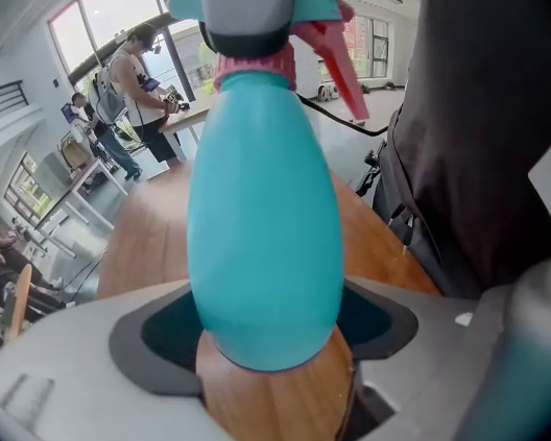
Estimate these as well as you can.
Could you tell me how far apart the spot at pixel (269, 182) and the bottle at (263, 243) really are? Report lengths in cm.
2.5 centimeters.

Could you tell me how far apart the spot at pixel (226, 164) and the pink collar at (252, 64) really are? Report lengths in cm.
5.9 centimeters.

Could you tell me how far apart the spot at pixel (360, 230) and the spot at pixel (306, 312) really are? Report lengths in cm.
20.4 centimeters.

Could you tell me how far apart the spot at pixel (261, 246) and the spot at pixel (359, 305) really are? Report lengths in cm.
7.0 centimeters.

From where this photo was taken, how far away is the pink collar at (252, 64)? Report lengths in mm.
60 millimeters.

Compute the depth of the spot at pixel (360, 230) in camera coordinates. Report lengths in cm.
23.6 centimeters.

